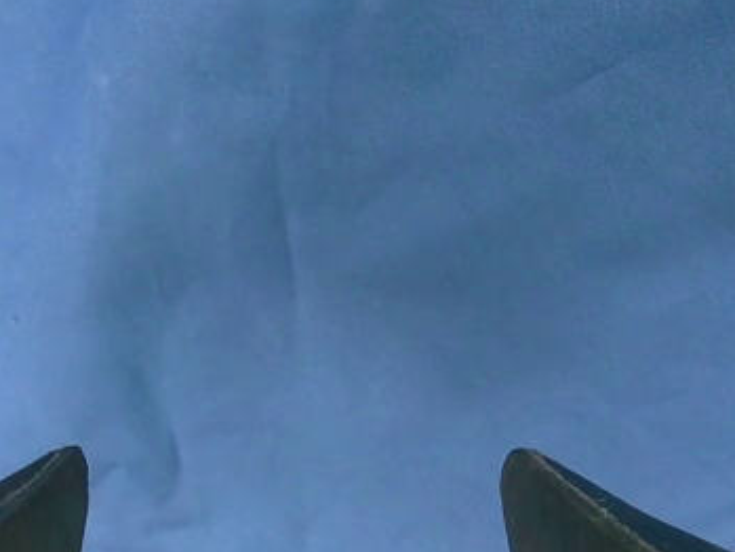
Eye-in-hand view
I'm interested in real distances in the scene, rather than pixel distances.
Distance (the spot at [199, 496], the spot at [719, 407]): 0.137 metres
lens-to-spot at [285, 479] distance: 0.223 metres
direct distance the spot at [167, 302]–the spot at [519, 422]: 0.092 metres
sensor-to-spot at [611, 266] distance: 0.188 metres
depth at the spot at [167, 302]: 0.204 metres
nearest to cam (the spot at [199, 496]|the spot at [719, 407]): the spot at [719, 407]
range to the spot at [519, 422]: 0.207 metres
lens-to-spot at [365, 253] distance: 0.195 metres
